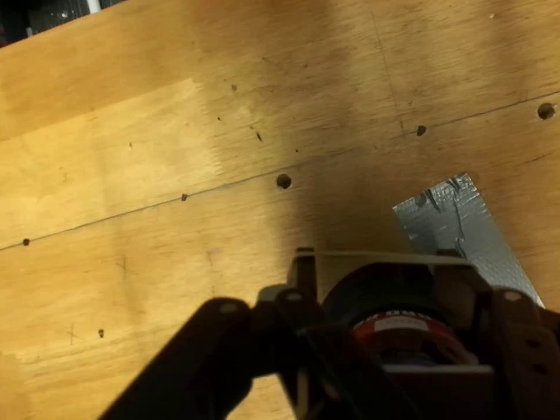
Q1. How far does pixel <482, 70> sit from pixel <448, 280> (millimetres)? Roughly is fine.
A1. about 161 mm

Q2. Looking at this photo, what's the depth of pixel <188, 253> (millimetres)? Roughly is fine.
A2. about 295 mm

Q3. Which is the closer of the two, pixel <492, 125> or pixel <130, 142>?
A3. pixel <492, 125>

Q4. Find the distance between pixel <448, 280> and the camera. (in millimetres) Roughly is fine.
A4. about 150 mm

